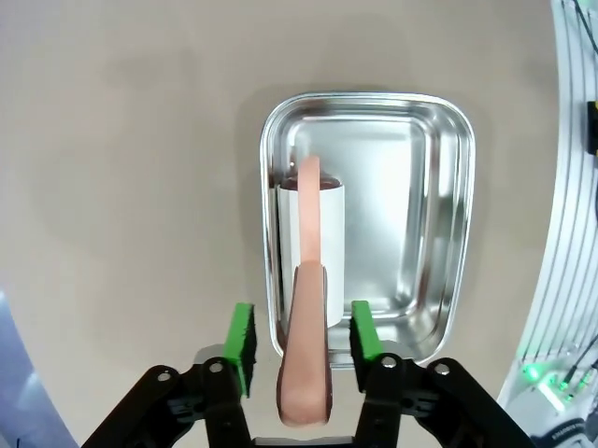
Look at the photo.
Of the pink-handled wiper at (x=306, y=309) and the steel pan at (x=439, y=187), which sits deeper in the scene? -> The steel pan
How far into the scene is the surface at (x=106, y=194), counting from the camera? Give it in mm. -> 258 millimetres
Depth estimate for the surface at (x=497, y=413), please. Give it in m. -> 0.077 metres
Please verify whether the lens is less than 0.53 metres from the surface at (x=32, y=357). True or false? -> True
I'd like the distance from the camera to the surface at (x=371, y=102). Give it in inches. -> 7.1 inches
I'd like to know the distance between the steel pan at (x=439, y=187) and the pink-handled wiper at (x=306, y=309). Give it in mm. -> 138 millimetres
